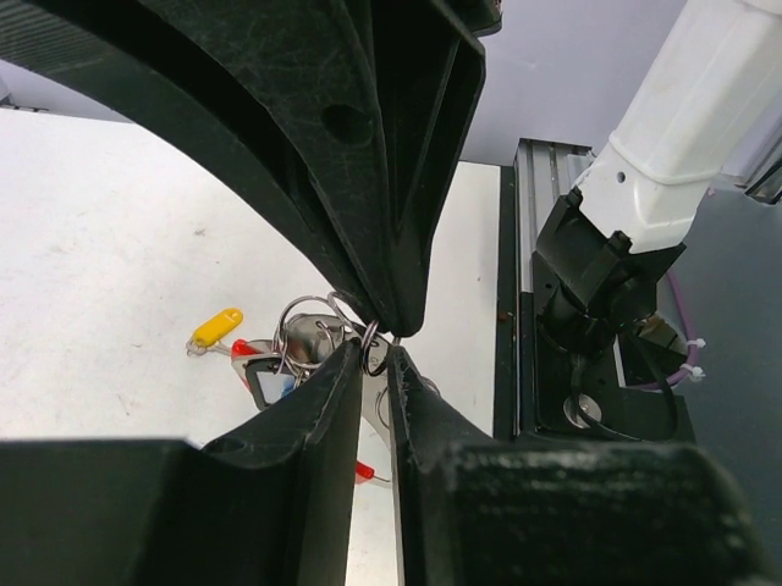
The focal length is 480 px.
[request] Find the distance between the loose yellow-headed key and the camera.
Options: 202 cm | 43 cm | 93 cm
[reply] 43 cm
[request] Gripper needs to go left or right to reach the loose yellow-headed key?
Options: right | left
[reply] left
